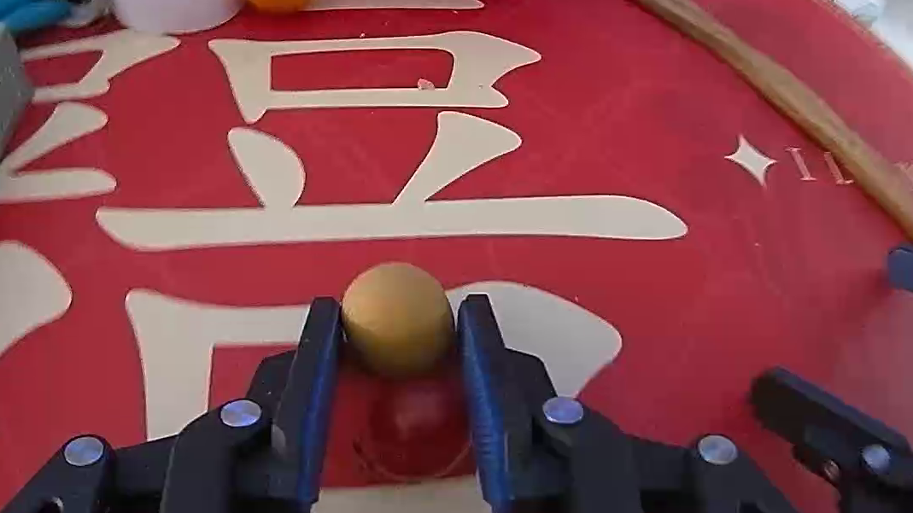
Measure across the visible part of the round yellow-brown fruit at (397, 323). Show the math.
Actual span ≈ 2.7 cm
Endpoints: (392, 262), (402, 378)
Span in pixels = √((402 - 392)² + (378 - 262)²) = 116 px
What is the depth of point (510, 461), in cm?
6.8
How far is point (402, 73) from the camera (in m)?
0.19
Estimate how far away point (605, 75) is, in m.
0.20
